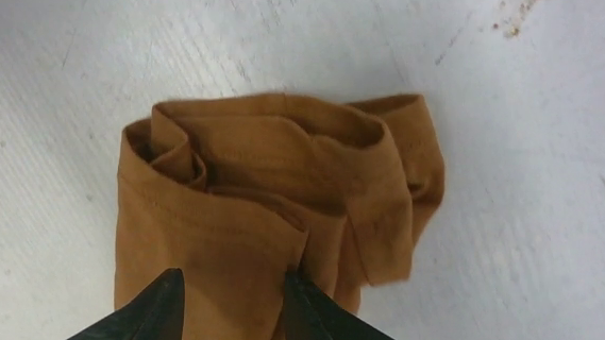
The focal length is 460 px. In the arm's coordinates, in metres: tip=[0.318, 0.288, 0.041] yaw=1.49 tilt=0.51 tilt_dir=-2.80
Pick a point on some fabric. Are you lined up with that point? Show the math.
Fabric: at (276, 182)
Spot straight below the gripper: (237, 268)
Error right in the picture ≈ 0.011 m
Error up in the picture ≈ 0.028 m
Picture right, in the arm's axes = (cos(yaw), sin(yaw)) = (cos(1.49), sin(1.49)) = (0.081, 0.997)
Picture up, in the arm's axes = (-sin(yaw), cos(yaw)) = (-0.997, 0.081)
Move = error right × picture right + error up × picture up = 0.011 × (0.081, 0.997) + 0.028 × (-0.997, 0.081) = (-0.027, 0.013) m
Goal = tip + move = (0.318, 0.288) + (-0.027, 0.013) = (0.291, 0.301) m
Length of the move = √((-0.027)² + 0.013²) = 0.030 m
Lined up (within 0.02 m)? 0.030 ≥ 0.02, so no
